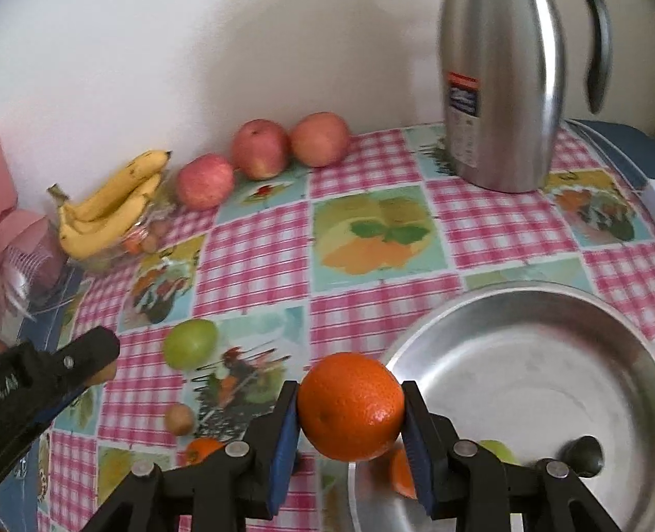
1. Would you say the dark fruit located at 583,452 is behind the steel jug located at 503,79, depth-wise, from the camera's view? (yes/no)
No.
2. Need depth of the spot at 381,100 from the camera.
Approximately 380 millimetres.
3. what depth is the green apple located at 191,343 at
Approximately 238 millimetres.
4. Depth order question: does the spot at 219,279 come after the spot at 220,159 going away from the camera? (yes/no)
No.
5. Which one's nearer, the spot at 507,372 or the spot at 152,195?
The spot at 507,372.
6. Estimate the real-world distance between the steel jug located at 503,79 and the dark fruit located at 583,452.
Approximately 286 millimetres.
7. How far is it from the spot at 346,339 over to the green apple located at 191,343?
Approximately 127 millimetres.
